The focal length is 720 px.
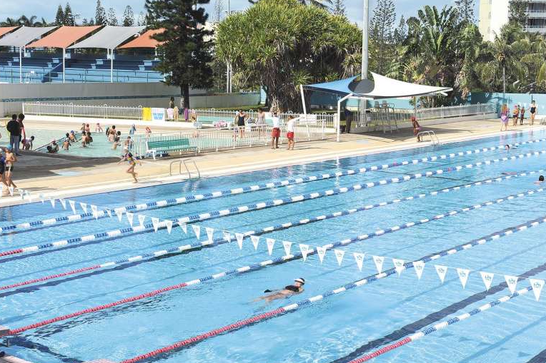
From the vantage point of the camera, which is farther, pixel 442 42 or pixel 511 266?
pixel 442 42

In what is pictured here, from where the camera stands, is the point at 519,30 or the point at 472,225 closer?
the point at 472,225

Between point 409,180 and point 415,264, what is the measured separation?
12015 millimetres

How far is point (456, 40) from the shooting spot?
47.7 meters

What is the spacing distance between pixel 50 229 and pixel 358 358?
28.5ft

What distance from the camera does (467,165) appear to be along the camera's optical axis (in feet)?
85.1

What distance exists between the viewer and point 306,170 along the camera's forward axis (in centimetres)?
2418

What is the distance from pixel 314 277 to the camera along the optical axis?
41.4ft

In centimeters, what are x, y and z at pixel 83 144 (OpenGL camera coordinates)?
(-782, 154, -3000)

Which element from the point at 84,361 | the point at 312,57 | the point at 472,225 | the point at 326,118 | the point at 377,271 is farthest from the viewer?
the point at 312,57

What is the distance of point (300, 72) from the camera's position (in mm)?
42825

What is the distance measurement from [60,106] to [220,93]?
59.3ft

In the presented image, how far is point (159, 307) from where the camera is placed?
11.2 meters

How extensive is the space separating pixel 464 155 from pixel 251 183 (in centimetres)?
1138

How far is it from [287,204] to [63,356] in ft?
33.3

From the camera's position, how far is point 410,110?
150 ft

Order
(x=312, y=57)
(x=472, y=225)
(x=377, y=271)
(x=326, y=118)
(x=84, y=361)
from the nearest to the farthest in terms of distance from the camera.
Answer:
1. (x=84, y=361)
2. (x=377, y=271)
3. (x=472, y=225)
4. (x=326, y=118)
5. (x=312, y=57)

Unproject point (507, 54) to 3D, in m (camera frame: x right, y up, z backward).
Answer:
(16.10, 8.75, -49.70)

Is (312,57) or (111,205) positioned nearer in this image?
(111,205)

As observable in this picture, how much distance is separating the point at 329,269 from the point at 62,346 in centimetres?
518

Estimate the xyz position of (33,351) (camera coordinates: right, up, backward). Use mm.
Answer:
(-3096, -2196, -9375)

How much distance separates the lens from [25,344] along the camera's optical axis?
958 centimetres

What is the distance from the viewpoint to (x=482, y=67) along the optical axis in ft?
158
